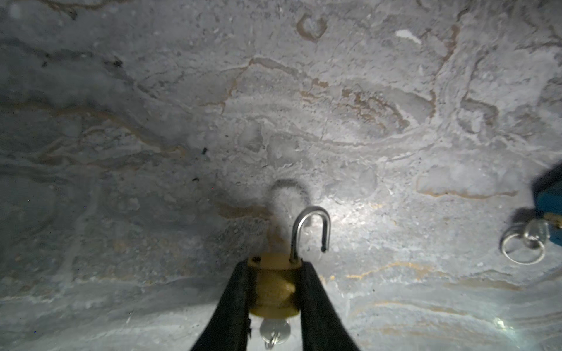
| gripper-frame in-plane end effector move to the brass padlock | left: 0.00 meters, up: 0.01 meters |
